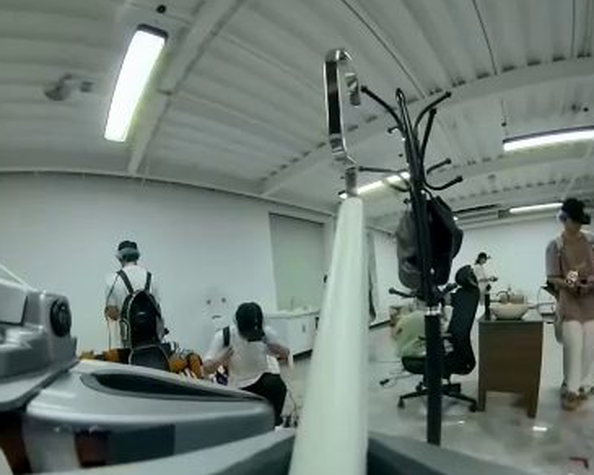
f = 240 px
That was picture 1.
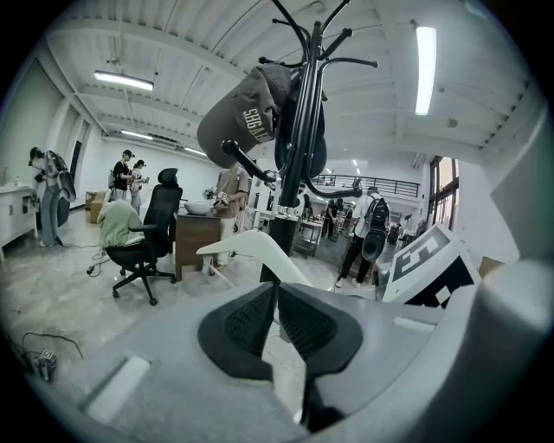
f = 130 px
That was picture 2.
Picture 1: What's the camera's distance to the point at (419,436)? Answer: 1.20 m.
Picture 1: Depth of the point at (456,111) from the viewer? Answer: 2.43 m.
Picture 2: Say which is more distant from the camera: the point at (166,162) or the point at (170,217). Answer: The point at (166,162).
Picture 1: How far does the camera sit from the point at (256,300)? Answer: 3.80 m.
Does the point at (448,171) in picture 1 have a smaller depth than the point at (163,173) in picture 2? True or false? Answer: False.
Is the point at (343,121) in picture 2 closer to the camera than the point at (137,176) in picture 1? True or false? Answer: True.
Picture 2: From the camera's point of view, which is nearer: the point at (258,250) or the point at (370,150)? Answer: The point at (258,250).
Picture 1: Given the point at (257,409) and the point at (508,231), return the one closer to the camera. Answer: The point at (257,409).
